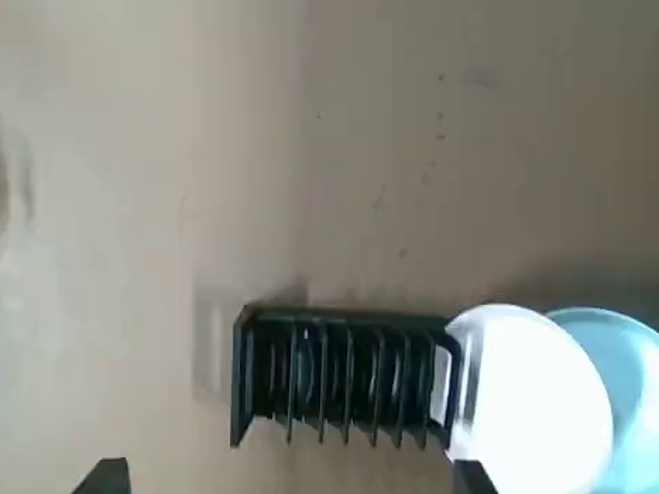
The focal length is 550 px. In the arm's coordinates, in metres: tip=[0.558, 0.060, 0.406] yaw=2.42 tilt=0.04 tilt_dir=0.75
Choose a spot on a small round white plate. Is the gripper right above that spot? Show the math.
Small round white plate: at (535, 411)
Going straight down, the gripper lands at: (319, 267)
Error right in the image ≈ 0.201 m
Error up in the image ≈ -0.129 m
Image right, in the arm's axes = (cos(yaw), sin(yaw)) = (cos(2.42), sin(2.42)) = (-0.751, 0.661)
Image up, in the arm's axes = (-sin(yaw), cos(yaw)) = (-0.661, -0.751)
Move = error right · image right + error up · image up = 0.201 · (-0.751, 0.661) + (-0.129) · (-0.661, -0.751) = (-0.066, 0.230) m
New position = tip + move = (0.558, 0.060) + (-0.066, 0.230) = (0.492, 0.290) m
Length of the move = √((-0.066)² + 0.230²) = 0.239 m
Lined up (within 0.02 m)? 0.239 ≥ 0.02, so no
